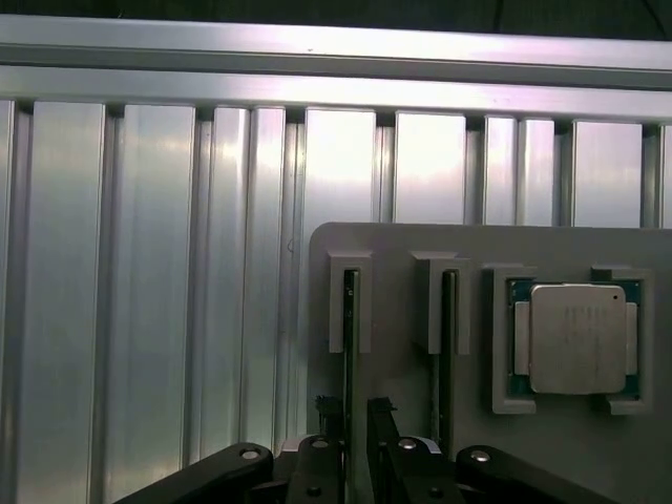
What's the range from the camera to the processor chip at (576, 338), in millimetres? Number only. 159
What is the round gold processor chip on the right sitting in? A grey holder, but the chip is square and silver.
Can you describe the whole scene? A grey fixture plate sits on a slotted silver metal surface. It holds two thin upright boards that look like memory sticks, with a square silver processor chip to their right. A black gripper reaches in from the bottom edge, near the left board.
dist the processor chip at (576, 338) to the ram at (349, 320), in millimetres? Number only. 90
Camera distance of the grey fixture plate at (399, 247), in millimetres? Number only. 174
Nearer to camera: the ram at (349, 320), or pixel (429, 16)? ram at (349, 320)
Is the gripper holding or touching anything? Its fingers are on either side of the left upright stick, but it isn't clear whether they are touching it.
